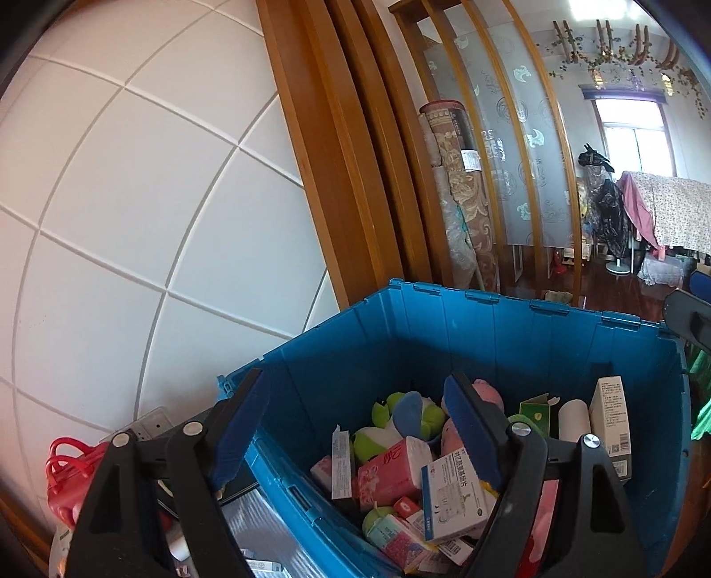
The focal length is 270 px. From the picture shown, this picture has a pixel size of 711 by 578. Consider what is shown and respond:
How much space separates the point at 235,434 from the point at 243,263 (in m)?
0.658

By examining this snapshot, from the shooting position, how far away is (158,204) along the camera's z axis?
0.500 meters

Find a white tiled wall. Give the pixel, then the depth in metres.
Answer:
(133,222), 0.466 metres

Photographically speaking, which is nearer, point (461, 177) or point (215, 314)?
point (215, 314)

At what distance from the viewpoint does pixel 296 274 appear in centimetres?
77.1

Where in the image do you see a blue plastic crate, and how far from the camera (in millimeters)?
(489, 329), 410 millimeters

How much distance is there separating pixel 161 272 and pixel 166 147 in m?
0.317

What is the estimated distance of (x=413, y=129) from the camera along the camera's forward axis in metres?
0.795

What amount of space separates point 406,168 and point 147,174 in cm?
74.9

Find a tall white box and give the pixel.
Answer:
[611,427]

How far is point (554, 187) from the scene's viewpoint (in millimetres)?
914

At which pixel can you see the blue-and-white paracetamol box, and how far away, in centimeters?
(453, 497), 22.8 centimeters

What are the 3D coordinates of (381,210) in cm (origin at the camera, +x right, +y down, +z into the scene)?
(8.0, -25.8, 74.6)

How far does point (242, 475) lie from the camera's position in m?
0.455

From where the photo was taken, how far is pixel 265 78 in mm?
590

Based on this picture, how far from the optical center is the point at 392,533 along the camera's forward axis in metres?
0.217

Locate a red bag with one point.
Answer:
(66, 479)

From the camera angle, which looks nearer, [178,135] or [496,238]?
[178,135]

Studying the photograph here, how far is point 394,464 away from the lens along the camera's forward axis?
32.5 centimetres

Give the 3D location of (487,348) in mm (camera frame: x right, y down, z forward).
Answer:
(228, 80, 423)

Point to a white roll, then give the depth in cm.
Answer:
(573, 422), 22.6 cm

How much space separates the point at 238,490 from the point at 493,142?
5.295ft

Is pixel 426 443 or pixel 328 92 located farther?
pixel 328 92
